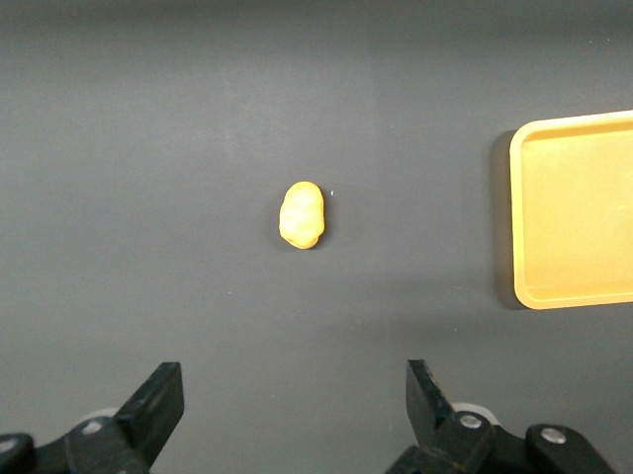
3D distance between the point at column 450, row 32 and the tray near column 524, row 218: 0.283 m
camera-to-tray near column 524, row 218 distance: 0.552 m
the potato near column 302, row 213 distance from viewpoint: 0.527 m
the point at column 398, row 196 camera depth: 0.560 m
estimated depth of the point at column 594, row 432: 0.598 m
